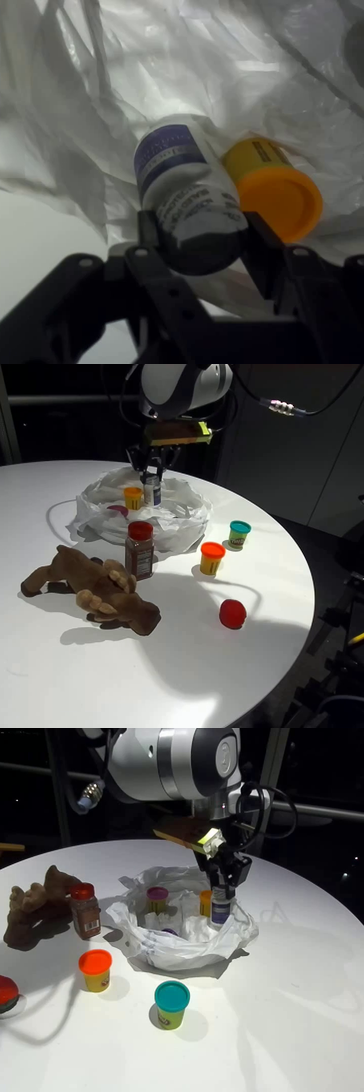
Let me know how far beyond the bottle at column 173, row 154 the point at column 274, row 114 sits along the viewing direction. Answer: 0.064 m
Checking: how far is the point at column 10, row 203 from my camera right now? Answer: 0.262 m
Give me the range from the camera to the point at column 82, row 76. Answer: 0.197 m
What is the distance between the camera and the point at column 223, row 56? Answer: 0.205 m
Give the depth of the point at column 333, row 235 relative to the camera. Answer: 0.275 m
Work out how far the point at column 208, row 227 is from the camera's viewpoint. Answer: 0.145 m
